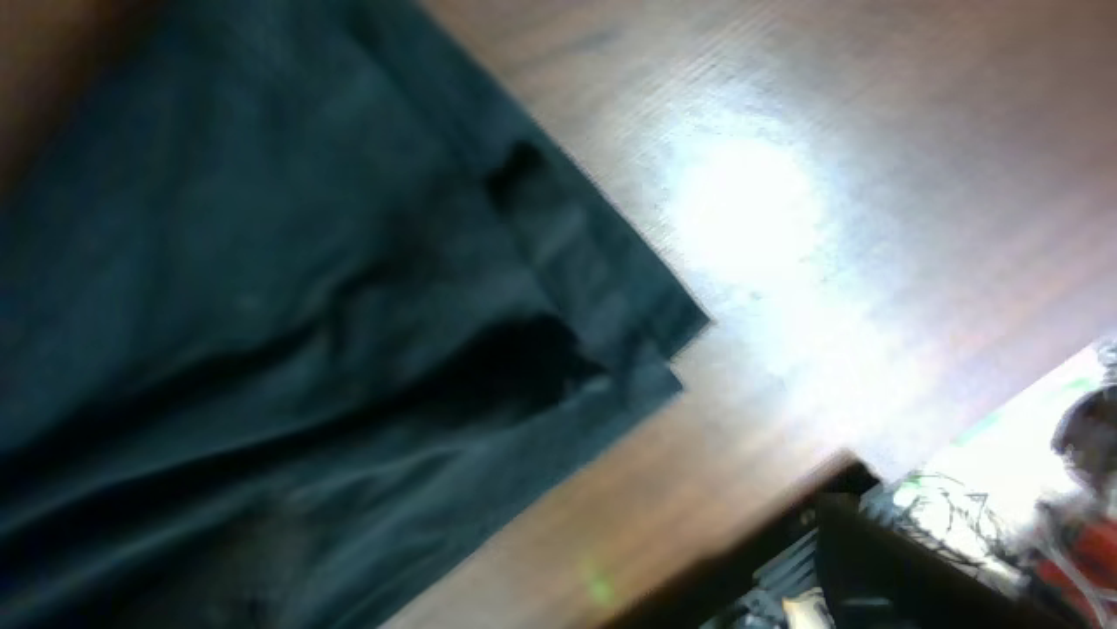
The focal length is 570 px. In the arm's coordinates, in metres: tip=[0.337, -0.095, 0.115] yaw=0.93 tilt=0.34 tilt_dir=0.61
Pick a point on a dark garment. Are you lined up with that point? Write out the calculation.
Dark garment: at (346, 322)
Where the gripper would land: (440, 237)
Offset right in the picture ≈ -0.036 m
Offset up in the picture ≈ -0.027 m
Picture right, in the arm's axes = (cos(yaw), sin(yaw)) = (cos(0.93), sin(0.93)) = (0.598, 0.802)
Picture up, in the arm's axes = (-sin(yaw), cos(yaw)) = (-0.802, 0.598)
Move = offset right × picture right + offset up × picture up = -0.036 × (0.598, 0.802) + (-0.027) × (-0.802, 0.598) = (0.000, -0.045) m
New position = tip + move = (0.337, -0.095) + (0.000, -0.045) = (0.337, -0.140) m
Length of the move = √(0.000² + (-0.045)²) = 0.045 m
Lined up (within 0.02 m)? 0.045 ≥ 0.02, so no
